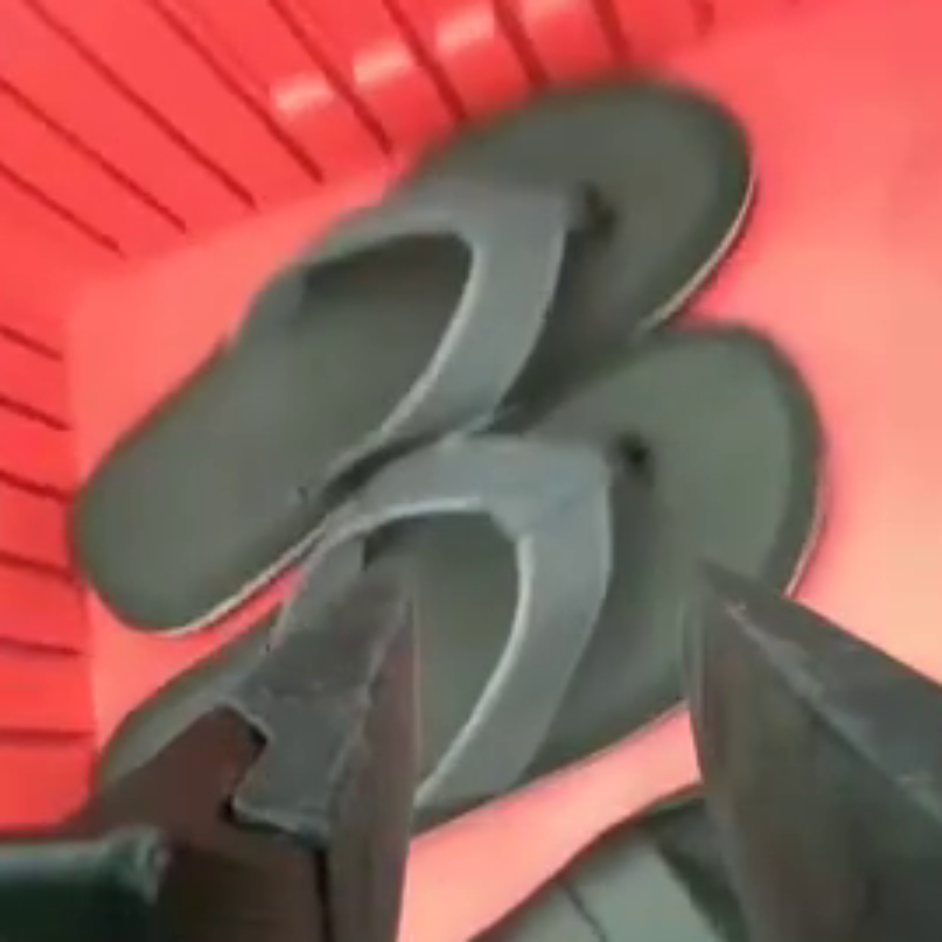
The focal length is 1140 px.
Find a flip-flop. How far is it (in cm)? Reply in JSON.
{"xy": [551, 232], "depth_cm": 36.1}
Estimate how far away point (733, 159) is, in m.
0.387
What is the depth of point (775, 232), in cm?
39.3
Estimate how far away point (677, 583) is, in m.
0.343
